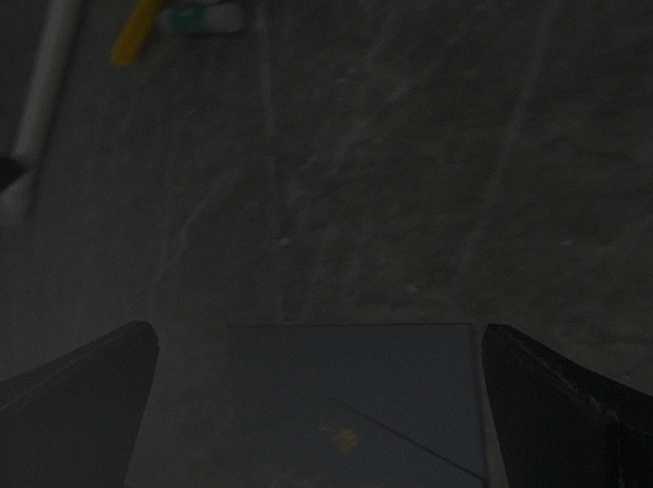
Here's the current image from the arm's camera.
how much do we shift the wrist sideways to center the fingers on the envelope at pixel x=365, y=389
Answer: 2.2 cm right
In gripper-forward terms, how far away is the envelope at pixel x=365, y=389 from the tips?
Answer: 10.0 cm
